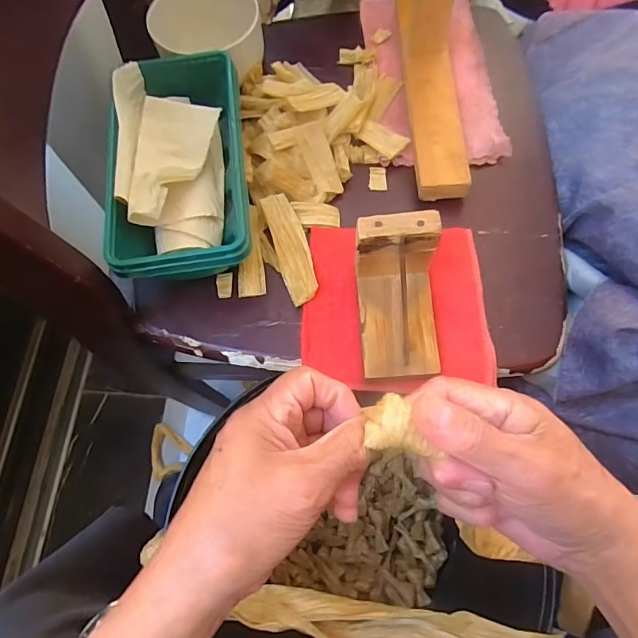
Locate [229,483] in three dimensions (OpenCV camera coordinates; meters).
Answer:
(-0.041, 0.077, 0.204)

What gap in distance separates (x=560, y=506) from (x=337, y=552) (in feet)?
1.547

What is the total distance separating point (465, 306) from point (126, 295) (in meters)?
0.306

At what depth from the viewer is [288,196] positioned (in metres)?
0.425

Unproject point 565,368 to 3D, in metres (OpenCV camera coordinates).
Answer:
(0.211, 0.043, 0.371)

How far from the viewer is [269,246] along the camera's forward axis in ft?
1.359

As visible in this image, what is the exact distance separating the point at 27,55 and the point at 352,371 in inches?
13.18

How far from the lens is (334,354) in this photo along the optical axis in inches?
14.49

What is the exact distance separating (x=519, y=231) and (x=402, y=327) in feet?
0.498

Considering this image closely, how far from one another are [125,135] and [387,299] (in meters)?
0.275

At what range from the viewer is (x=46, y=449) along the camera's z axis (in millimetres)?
773

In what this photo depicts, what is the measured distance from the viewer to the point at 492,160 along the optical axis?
43.2cm

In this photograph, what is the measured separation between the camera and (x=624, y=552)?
0.675 ft

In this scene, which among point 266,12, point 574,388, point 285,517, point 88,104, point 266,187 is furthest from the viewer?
point 266,12

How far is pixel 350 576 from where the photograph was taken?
59.8 centimetres

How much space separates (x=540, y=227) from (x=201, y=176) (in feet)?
1.016

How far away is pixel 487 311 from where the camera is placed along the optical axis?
0.378 m

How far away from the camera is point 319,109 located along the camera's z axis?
0.445m

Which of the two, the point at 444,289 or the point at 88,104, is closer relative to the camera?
the point at 444,289

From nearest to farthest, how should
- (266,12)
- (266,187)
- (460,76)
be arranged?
(266,187) → (460,76) → (266,12)

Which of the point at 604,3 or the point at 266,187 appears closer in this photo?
the point at 266,187

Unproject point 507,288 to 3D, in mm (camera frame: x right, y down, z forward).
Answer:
(166, -26, 385)

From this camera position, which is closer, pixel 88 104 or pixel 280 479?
pixel 280 479
